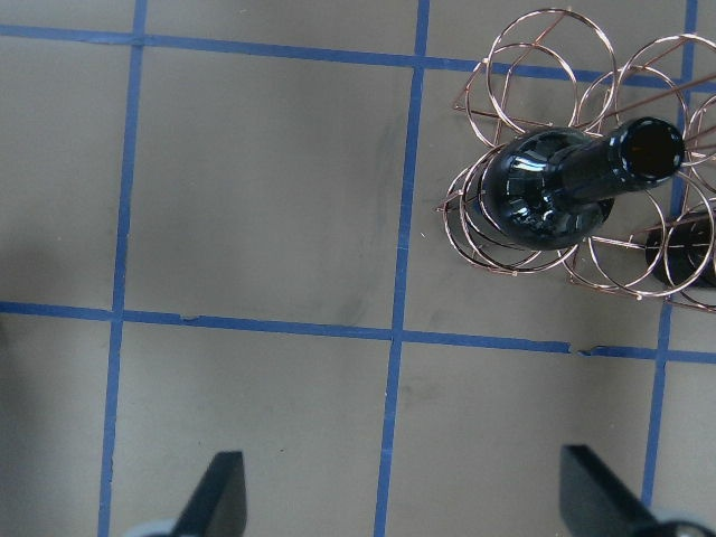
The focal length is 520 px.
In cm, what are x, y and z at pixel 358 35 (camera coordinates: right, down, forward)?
(-0.5, -19.9, 44.7)

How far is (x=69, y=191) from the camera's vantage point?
1.468 feet

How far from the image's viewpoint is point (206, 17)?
1.456ft

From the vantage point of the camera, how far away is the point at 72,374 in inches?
17.85

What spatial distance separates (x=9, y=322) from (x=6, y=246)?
0.067 m

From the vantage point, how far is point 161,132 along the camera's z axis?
44.7 cm

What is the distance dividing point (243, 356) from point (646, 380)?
360mm

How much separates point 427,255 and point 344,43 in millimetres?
198

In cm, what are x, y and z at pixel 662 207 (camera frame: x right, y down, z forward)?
(26.4, -5.1, 45.7)

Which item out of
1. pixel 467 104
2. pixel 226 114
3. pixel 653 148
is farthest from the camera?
pixel 226 114

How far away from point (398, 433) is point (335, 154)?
0.253m

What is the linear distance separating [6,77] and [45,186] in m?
0.099

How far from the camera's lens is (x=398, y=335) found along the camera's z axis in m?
0.458

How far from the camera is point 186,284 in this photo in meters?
0.452

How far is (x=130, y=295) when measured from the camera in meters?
0.452

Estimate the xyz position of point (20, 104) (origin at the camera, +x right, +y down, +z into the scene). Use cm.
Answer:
(-29.7, -13.9, 44.4)

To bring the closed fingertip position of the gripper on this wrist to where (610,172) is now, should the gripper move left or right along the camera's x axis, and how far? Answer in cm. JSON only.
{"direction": "right", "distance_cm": 8.9}

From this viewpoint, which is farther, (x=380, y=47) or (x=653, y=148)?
(x=380, y=47)

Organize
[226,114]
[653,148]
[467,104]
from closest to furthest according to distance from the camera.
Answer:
[653,148]
[467,104]
[226,114]

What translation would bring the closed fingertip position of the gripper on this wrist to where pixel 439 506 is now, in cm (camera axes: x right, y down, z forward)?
(5.6, 15.6, 30.5)

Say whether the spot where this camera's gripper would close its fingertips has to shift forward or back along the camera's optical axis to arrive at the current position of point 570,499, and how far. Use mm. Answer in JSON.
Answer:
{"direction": "back", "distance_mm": 21}

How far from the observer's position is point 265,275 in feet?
1.488

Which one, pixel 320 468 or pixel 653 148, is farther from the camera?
pixel 320 468

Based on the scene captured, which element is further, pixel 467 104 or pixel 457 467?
pixel 457 467

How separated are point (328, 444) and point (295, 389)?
57 mm

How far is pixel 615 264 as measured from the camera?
45.7 centimetres

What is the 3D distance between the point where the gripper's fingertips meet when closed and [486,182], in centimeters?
19.5
